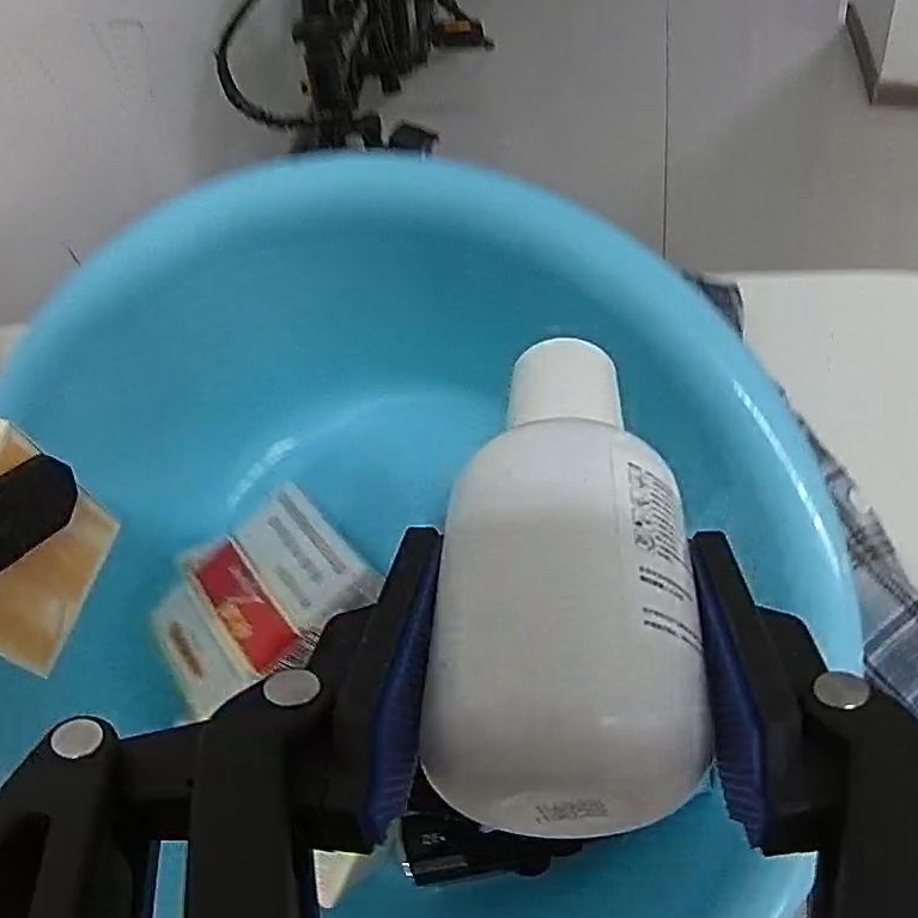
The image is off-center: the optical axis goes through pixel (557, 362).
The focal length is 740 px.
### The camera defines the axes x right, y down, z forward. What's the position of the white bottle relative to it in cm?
(0.1, 4.1, 8.0)

